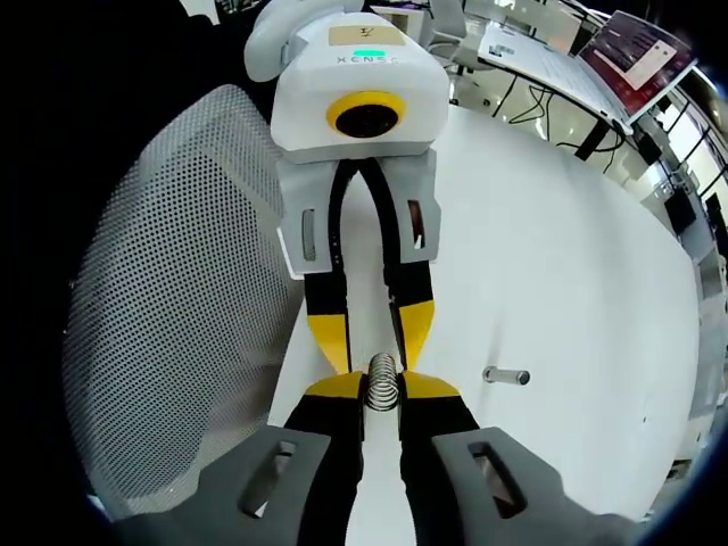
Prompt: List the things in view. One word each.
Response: Grippers, spring, cylinder, mesh, table, screen, cables, chair

Prompt: Camera-wise, the point at (x=565, y=272) or the point at (x=334, y=154), which is closer?
Response: point at (x=334, y=154)

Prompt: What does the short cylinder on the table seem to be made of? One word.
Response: Metal

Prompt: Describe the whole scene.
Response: Two grippers with yellow-and-black fingertips meet around a small coil over a white tabletop. A short metallic cylinder lies on the table to the right, and a grey perforated mesh surface is on the left. A desk with a screen and some cables is visible in the background.

Prompt: Is it the point at (x=477, y=146) or the point at (x=564, y=373) that's farther from the camera?
Response: point at (x=477, y=146)

Prompt: Estimate the camera's range to the point at (x=382, y=338). (Unit: millimetres) No need to be exact. Number only.
Response: 208

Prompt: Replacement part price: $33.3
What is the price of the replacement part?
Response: $33.3

Prompt: So is the spring at (x=385, y=379) further from the camera than 90 mm, would you say? (Y/N)
Response: Y

